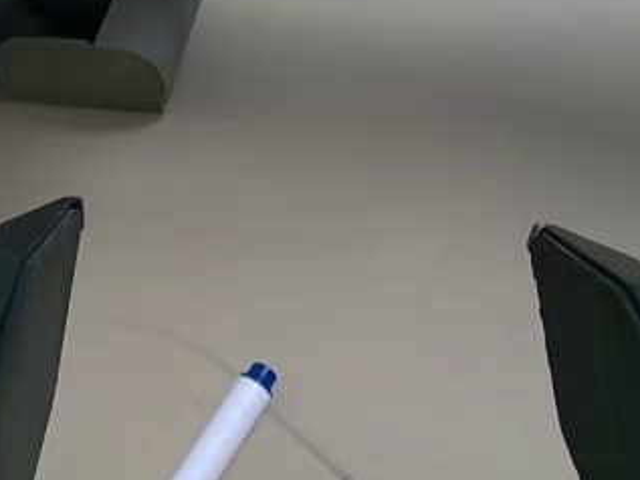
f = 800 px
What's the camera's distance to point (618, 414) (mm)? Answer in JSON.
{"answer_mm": 101}
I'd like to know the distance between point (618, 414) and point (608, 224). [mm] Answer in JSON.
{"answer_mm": 154}
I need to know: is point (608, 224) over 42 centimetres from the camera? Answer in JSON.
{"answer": false}
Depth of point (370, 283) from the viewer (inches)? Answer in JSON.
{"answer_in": 9}
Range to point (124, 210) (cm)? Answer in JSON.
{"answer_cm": 24}
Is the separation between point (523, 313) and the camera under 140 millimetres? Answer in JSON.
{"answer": false}
